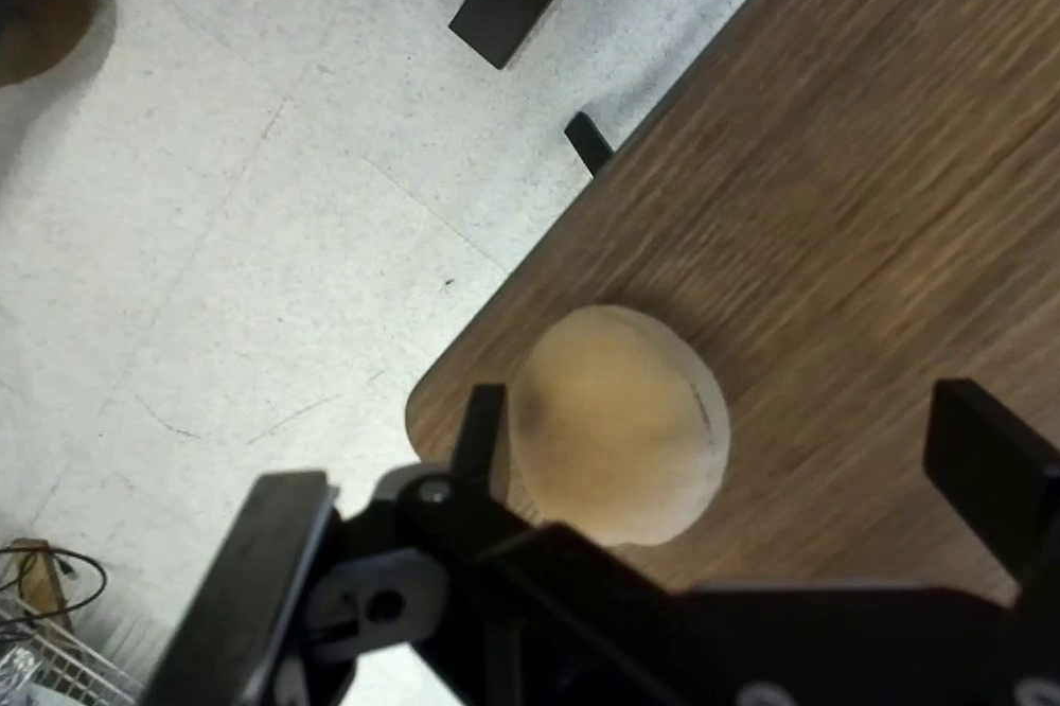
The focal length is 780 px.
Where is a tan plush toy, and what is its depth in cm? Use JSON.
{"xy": [620, 434], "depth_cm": 15.5}
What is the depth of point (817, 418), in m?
0.183
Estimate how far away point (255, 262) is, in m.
1.009
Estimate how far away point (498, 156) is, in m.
0.918
